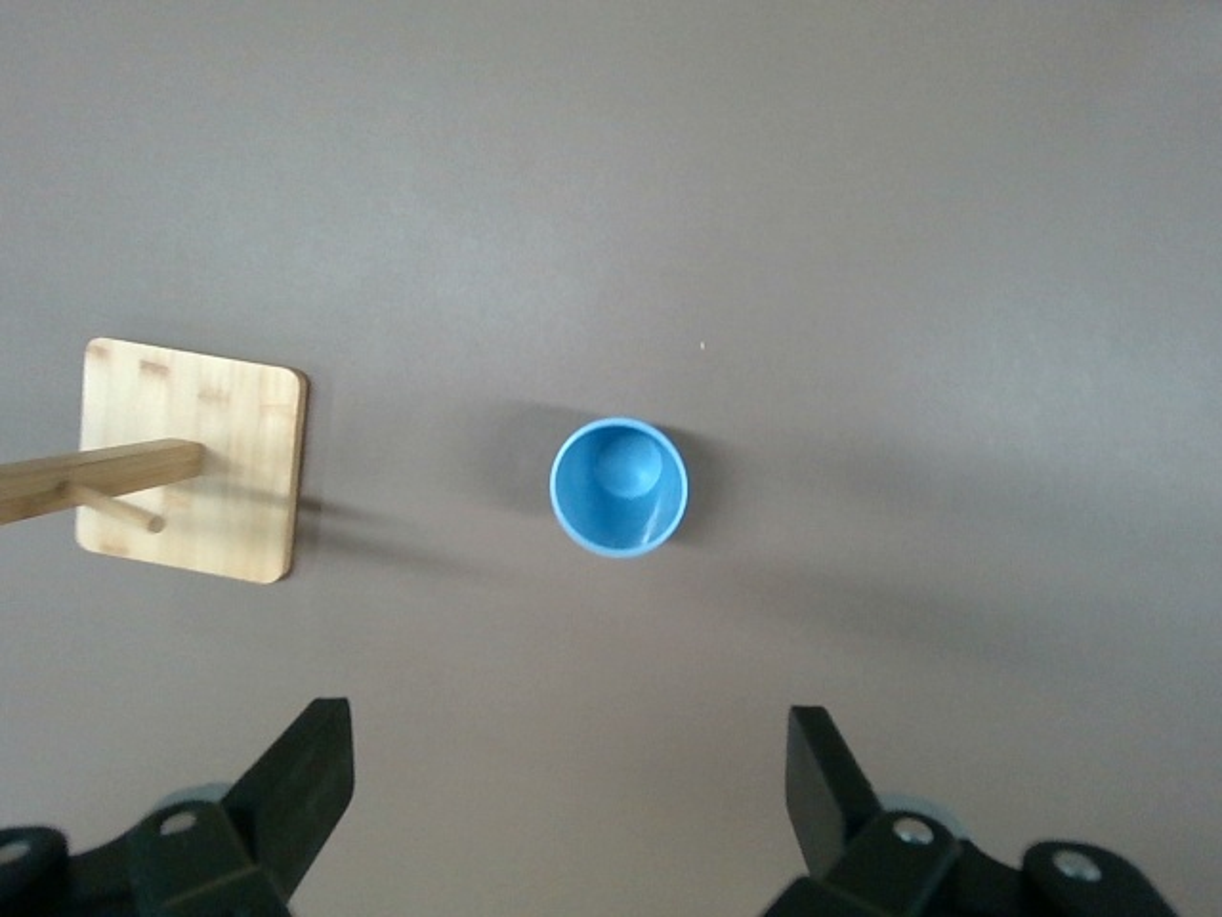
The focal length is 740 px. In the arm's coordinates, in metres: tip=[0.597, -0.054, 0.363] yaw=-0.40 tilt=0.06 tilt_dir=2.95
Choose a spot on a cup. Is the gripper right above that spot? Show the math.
Cup: at (617, 488)
Spot straight below the gripper: (631, 508)
Gap right in the picture: about -0.010 m
Gap up in the picture: about 0.011 m
Picture right, in the arm's axes = (cos(yaw), sin(yaw)) = (cos(-0.40), sin(-0.40)) = (0.921, -0.389)
Picture up, in the arm's axes = (-sin(yaw), cos(yaw)) = (0.389, 0.921)
Move = gap right * picture right + gap up * picture up = -0.010 * (0.921, -0.389) + 0.011 * (0.389, 0.921) = (-0.005, 0.014) m
Target = tip + move = (0.597, -0.054) + (-0.005, 0.014) = (0.592, -0.040) m
Length of the move = sqrt((-0.005)^2 + 0.014^2) = 0.015 m
Lined up (within 0.02 m)? 0.015 < 0.02, so yes
